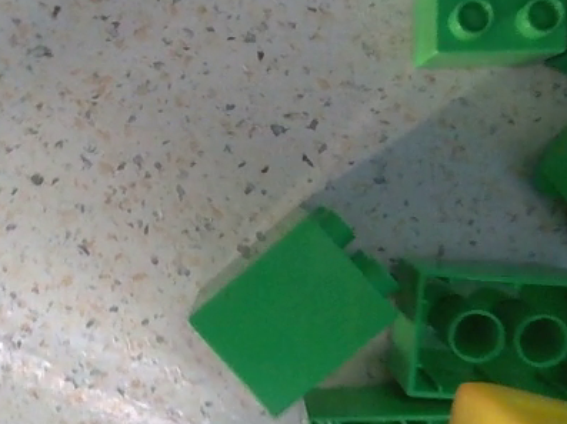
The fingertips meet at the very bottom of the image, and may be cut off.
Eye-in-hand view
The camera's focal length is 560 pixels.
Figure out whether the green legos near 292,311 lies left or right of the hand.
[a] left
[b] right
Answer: b
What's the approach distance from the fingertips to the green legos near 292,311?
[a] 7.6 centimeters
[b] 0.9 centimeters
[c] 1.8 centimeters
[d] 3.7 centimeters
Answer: d
